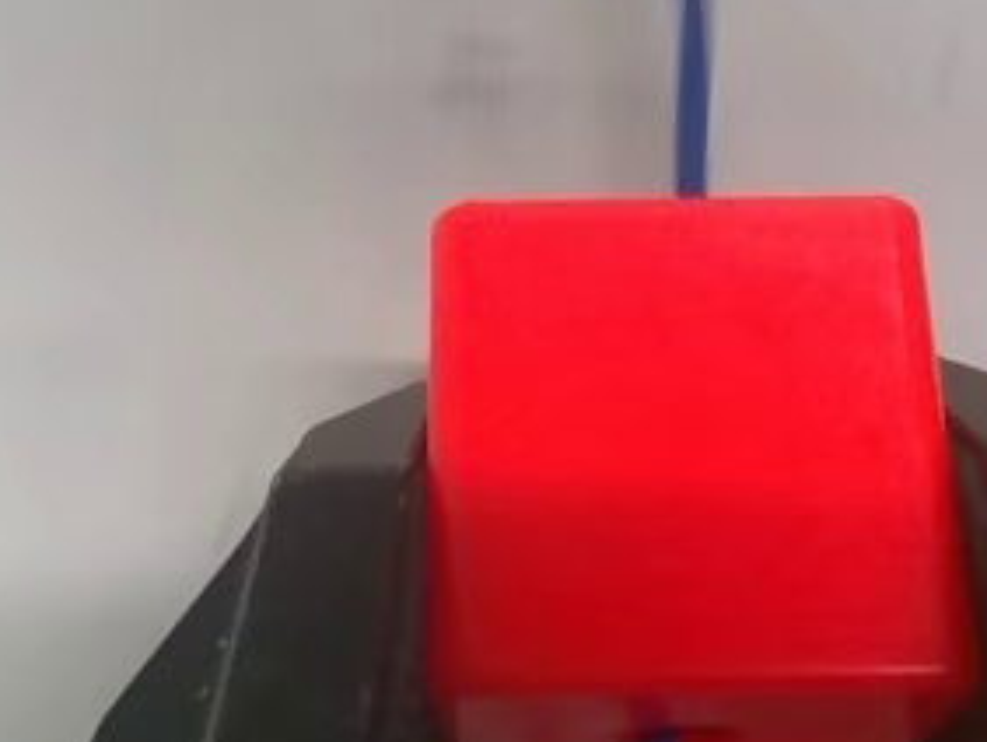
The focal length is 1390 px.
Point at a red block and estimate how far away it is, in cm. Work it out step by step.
Pixel: (691, 463)
Edges: (432, 497), (950, 488)
Span in pixels = sqrt((950 - 432)**2 + (497 - 488)**2) = 518 px
Actual span ~ 2.9 cm
Distance from the camera = focal length * actual span / span in pixels = 1390 * 2.9 / 518 = 7.8 cm
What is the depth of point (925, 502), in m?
0.075
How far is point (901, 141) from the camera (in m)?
0.118
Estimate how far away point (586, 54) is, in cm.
12.1
